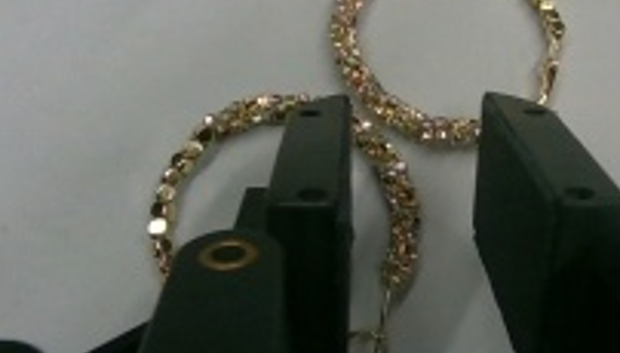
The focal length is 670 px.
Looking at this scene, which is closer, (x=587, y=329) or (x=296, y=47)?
(x=587, y=329)

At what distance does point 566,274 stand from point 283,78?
0.216 ft

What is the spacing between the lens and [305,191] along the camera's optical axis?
79 mm

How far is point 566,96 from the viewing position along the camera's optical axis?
12.1cm

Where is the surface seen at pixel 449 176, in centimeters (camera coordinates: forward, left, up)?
(11.6, -2.5, 0.0)

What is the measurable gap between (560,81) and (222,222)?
67 millimetres

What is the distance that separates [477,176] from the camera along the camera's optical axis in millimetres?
109

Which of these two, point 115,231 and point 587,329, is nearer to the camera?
point 587,329

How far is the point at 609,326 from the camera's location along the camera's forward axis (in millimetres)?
74

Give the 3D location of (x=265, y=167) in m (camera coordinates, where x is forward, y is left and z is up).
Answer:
(0.117, 0.007, 0.002)

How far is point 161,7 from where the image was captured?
12.8cm

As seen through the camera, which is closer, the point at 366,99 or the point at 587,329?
the point at 587,329

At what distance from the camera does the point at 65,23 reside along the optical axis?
128mm

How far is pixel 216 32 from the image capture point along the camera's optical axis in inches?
4.97

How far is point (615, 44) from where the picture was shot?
124 mm

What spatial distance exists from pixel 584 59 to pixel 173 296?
0.093 metres

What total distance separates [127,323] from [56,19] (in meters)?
0.059

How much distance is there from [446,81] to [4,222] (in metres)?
0.080

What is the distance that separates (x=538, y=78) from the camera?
0.401 feet

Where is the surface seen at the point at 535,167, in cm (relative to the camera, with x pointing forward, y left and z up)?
(8.0, -2.8, 0.1)

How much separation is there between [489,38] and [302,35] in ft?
0.117
